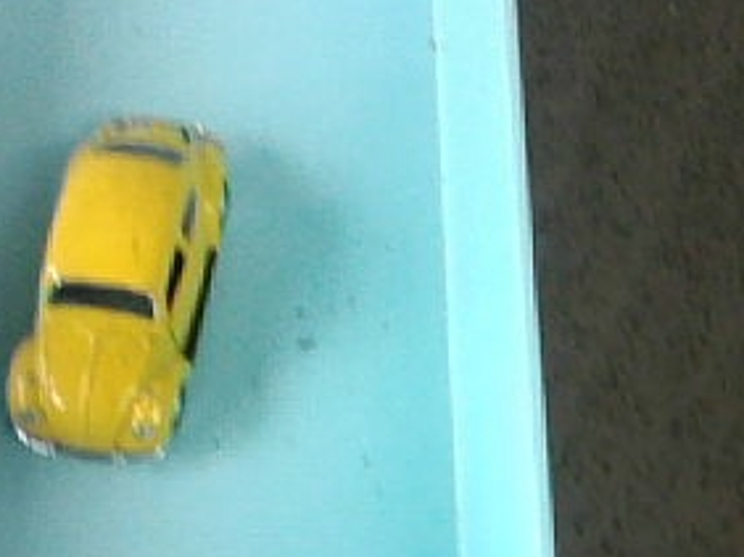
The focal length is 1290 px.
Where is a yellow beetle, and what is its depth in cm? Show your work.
Position in the image: (101, 368)
Endpoints: (80, 451), (162, 121)
Size in the image = sqrt((162 - 80)^2 + (451 - 121)^2) = 340 px
Physical size: about 10.3 cm
Depth = focal length * physical size / size in the image = 1290 * 10.3 / 340 = 39.1 cm
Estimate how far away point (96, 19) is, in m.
0.439
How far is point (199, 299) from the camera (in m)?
0.387
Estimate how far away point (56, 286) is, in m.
0.362
